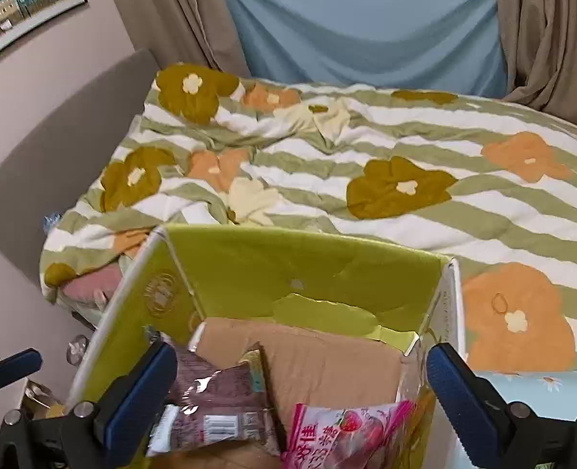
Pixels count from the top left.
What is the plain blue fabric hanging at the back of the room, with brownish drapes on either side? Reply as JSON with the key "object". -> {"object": "curtain"}
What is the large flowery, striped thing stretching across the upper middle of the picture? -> It is a bed covered with a floral, striped bedspread.
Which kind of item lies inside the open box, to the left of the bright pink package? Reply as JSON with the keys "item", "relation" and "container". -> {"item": "dark brown wrapped package", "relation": "in", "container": "open box"}
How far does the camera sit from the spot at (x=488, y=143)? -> 68.1 cm
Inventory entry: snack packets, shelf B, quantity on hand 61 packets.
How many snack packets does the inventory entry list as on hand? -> The entry lists 61 packets on hand.
